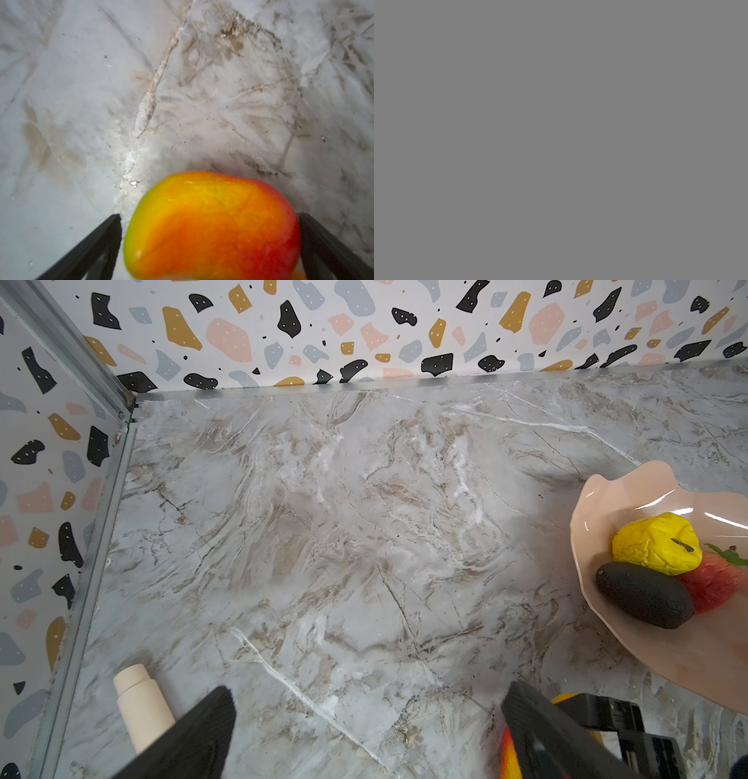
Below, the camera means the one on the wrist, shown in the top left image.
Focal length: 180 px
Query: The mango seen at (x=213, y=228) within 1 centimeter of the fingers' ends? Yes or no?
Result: No.
